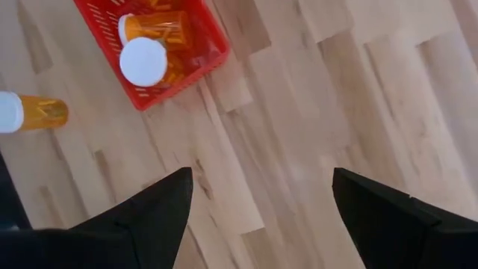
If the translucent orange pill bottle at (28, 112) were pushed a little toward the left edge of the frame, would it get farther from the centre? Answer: Yes.
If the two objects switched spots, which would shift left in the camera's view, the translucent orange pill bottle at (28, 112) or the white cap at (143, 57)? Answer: The white cap.
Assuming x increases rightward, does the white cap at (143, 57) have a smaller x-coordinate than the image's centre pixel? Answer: Yes.
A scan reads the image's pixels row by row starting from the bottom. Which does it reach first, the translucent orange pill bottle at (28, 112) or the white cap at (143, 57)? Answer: The translucent orange pill bottle.
